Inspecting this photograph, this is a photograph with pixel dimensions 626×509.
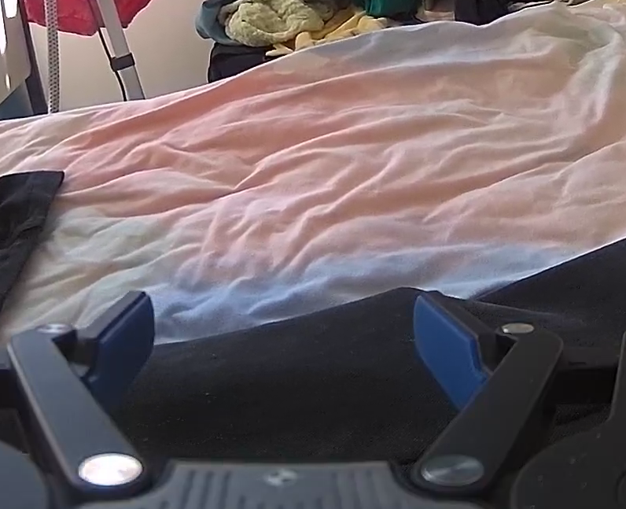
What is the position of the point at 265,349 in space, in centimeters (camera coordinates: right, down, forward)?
(-2.4, 5.0, 30.3)

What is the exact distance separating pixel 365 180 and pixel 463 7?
897 mm

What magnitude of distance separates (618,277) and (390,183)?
0.206m

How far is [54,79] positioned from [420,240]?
1062 millimetres

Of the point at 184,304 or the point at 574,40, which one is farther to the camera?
the point at 574,40

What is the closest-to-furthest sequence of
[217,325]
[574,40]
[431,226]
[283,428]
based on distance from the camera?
[283,428] < [217,325] < [431,226] < [574,40]

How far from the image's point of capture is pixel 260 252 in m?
0.417

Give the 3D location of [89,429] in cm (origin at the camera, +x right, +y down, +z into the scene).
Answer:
(-2.7, 2.3, 6.8)

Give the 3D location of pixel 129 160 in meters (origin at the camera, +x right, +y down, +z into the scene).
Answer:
(-0.183, -0.091, 0.558)

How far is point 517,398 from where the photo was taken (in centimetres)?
7.7

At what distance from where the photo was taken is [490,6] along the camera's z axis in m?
1.170

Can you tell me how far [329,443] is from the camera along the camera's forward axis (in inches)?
10.22

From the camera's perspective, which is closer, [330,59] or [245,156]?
[245,156]

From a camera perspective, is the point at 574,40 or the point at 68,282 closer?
the point at 68,282

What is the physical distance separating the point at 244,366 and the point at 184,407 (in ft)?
0.125

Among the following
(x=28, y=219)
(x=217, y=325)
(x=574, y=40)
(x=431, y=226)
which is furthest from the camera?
(x=574, y=40)

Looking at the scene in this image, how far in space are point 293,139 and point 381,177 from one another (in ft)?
0.379

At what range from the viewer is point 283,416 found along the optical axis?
0.896ft

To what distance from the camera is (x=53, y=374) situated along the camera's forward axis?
0.264ft

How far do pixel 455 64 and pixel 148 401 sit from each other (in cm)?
45.0

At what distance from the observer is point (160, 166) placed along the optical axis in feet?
1.801

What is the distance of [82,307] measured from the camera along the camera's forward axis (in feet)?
1.315

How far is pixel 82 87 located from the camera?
1748 mm
